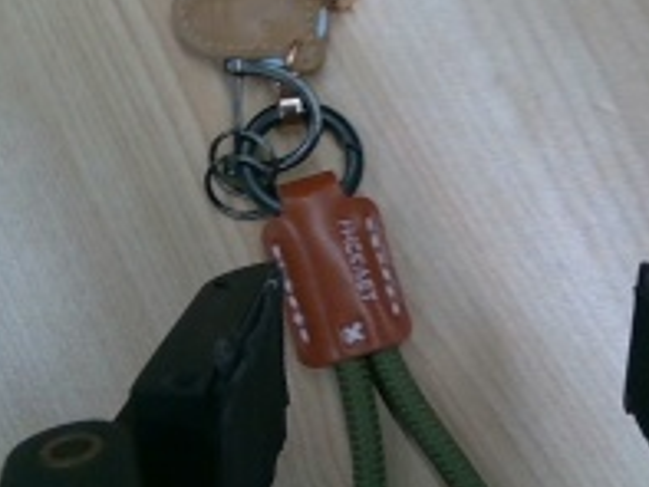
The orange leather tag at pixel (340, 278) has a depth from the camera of 15 centimeters.
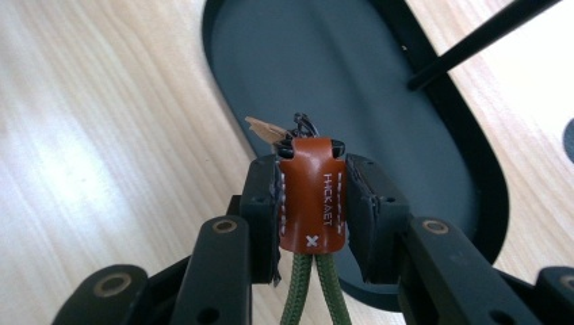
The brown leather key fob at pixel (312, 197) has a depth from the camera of 9 centimeters.
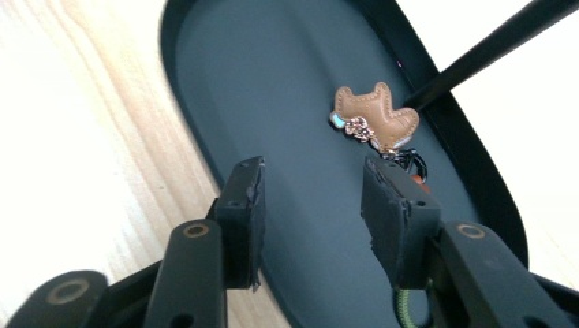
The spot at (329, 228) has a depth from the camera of 20 centimeters.
